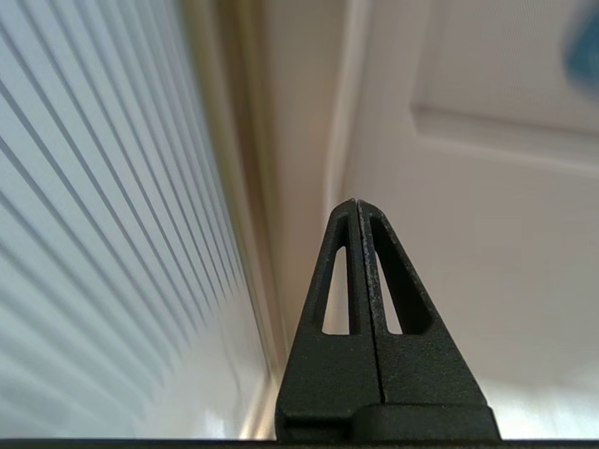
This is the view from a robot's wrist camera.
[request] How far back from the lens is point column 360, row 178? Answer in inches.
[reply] 15.1 inches
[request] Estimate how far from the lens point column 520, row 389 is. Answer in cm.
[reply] 70.3 centimetres
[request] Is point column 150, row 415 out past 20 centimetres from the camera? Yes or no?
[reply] yes
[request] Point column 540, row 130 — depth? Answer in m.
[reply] 0.313 metres
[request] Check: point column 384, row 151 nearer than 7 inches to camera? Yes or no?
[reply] no
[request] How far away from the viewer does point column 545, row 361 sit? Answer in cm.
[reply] 60.5 centimetres
